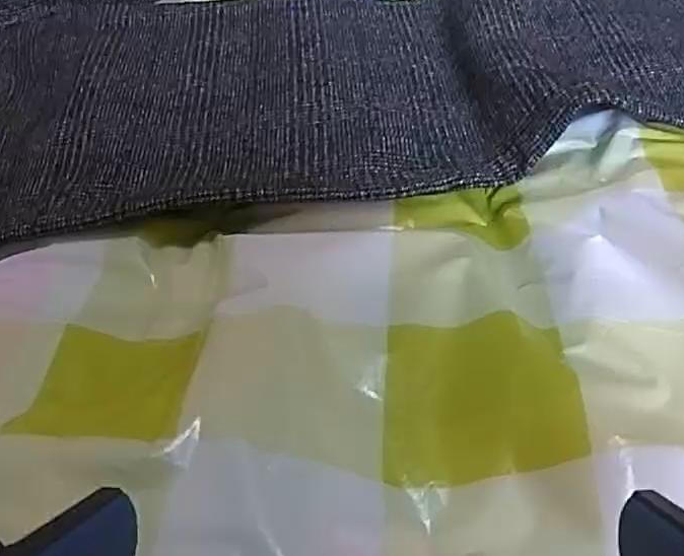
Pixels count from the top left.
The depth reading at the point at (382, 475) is 19 cm.
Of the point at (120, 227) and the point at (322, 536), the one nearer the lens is the point at (322, 536).
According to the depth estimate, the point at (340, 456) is 19 cm from the camera.
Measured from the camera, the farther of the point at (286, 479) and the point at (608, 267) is the point at (608, 267).
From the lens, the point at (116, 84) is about 36 cm away.
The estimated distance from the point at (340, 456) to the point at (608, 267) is 11 cm.
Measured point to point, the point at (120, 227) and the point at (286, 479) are 15 cm apart.
